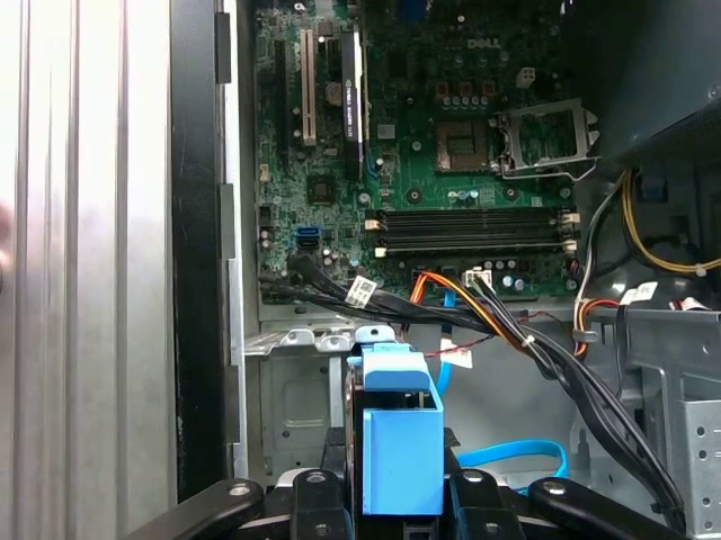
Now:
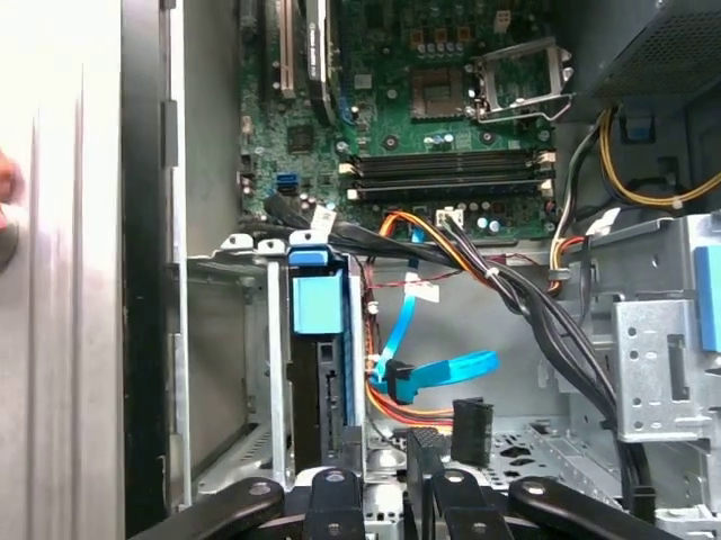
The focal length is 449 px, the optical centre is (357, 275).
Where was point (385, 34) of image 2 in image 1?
[408, 83]
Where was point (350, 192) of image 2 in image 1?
[378, 251]
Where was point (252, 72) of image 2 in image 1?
[270, 117]
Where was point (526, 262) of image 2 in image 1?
[549, 319]
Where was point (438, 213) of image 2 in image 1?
[467, 273]
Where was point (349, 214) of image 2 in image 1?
[372, 268]
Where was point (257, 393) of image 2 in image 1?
[274, 453]
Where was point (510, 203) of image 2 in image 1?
[534, 260]
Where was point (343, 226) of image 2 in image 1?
[381, 295]
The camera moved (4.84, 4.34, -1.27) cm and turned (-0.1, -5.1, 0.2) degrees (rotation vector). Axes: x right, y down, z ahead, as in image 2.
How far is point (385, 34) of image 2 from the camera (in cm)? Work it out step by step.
Match in image 1: (408, 83)
Lens distortion: small
Without the rotation = (408, 83) rotated by (0.1, 5.1, -0.2) degrees = (448, 79)
Shift in x = 448 - 385 = 63 px
Pixels from centre = 448 - 357 = 91 px
Depth = (focal length × move right - pixels from centre × move ahead) / shift = (449 × 4.84 - 91 × (-1.27)) / 63 = (2173.16 - (-115.57)) / 63 = 2288.73 / 63 = 36.3 cm
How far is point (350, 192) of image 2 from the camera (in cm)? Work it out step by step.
Match in image 1: (378, 251)
Lens distortion: small
Without the rotation = (378, 251) rotated by (0.1, 5.1, -0.2) degrees = (418, 250)
Shift in x = 418 - 350 = 68 px
Pixels from centre = 418 - 357 = 61 px
Depth = (focal length × move right - pixels from centre × move ahead) / shift = (449 × 4.84 - 61 × (-1.27)) / 68 = (2173.16 - (-77.47)) / 68 = 2250.63 / 68 = 33.1 cm
